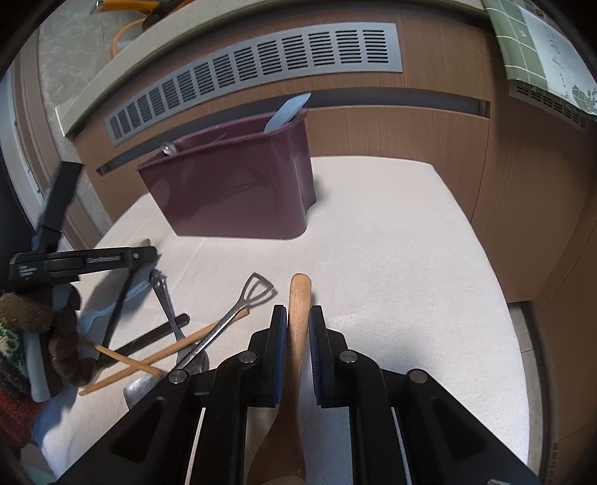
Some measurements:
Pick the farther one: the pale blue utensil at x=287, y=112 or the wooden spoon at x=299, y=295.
The pale blue utensil
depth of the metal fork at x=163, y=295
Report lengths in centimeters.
Approx. 18.9 centimeters
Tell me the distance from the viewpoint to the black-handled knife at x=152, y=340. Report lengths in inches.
Approx. 6.1 inches
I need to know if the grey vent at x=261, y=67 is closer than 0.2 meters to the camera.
No
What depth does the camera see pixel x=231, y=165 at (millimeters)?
Approx. 170 millimeters
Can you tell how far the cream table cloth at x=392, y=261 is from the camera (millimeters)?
Approx. 173 millimeters
